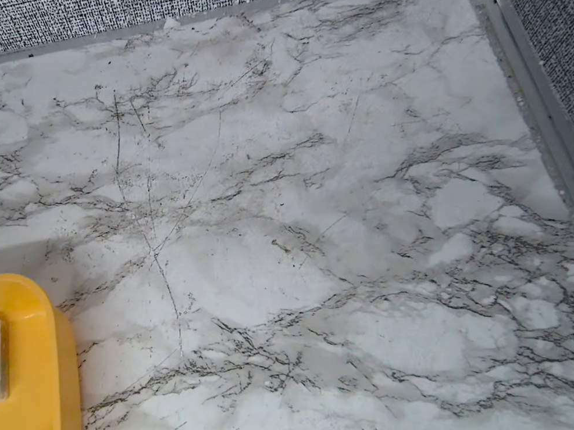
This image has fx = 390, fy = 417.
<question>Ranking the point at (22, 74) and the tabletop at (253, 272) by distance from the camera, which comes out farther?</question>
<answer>I'd go with the point at (22, 74).</answer>
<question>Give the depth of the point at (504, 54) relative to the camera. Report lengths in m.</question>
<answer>Estimated at 0.481 metres.</answer>
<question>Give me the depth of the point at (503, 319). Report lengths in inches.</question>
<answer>That's 13.9 inches.</answer>
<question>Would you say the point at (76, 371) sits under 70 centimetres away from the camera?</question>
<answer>Yes.</answer>
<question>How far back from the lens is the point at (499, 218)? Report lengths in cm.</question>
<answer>It's roughly 39.1 centimetres from the lens.</answer>
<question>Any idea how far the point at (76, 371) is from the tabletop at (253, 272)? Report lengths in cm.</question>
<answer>They're about 17.2 centimetres apart.</answer>
